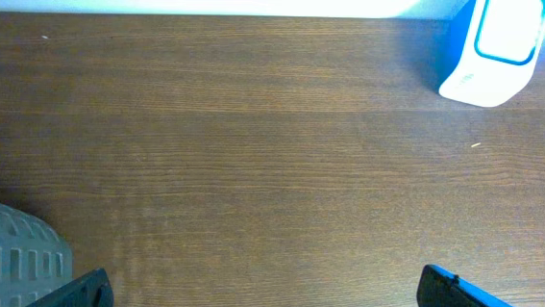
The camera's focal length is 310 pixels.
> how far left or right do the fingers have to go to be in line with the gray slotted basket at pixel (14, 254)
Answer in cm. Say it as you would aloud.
Nineteen centimetres left.
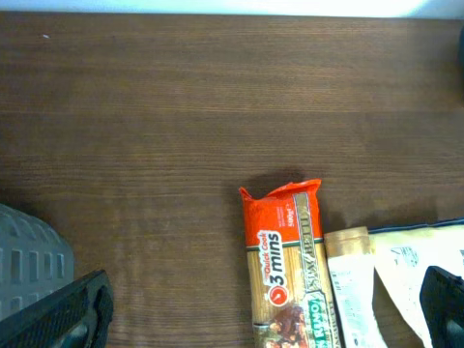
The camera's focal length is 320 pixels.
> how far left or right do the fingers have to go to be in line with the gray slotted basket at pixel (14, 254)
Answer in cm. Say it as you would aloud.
Nineteen centimetres left.
